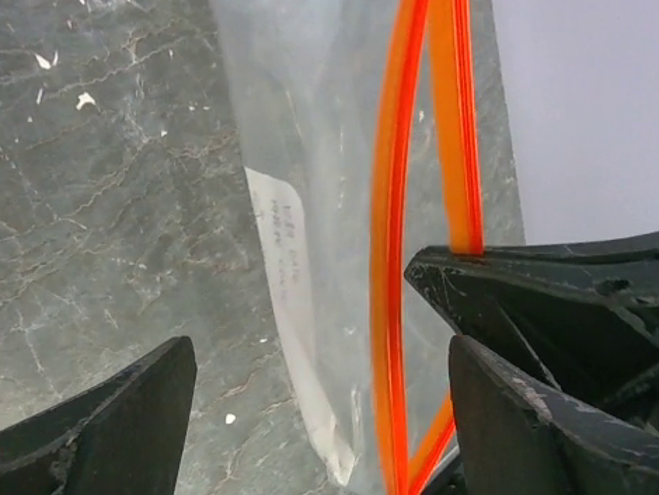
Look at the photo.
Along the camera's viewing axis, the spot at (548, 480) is 8.2 cm out.
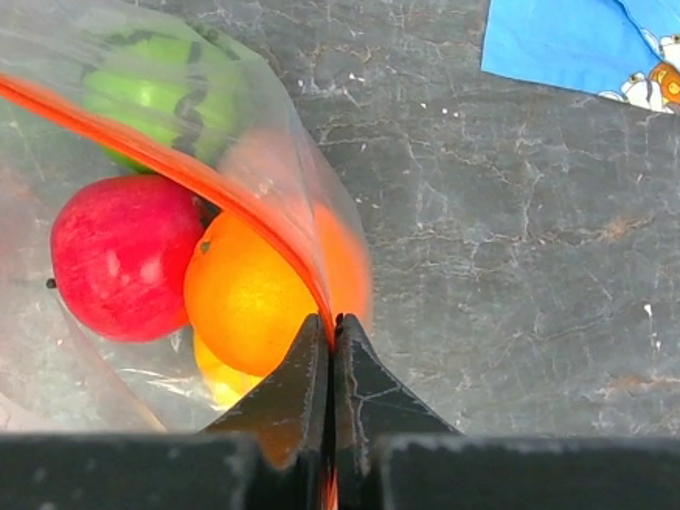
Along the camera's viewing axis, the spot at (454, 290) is 37.3 cm out.
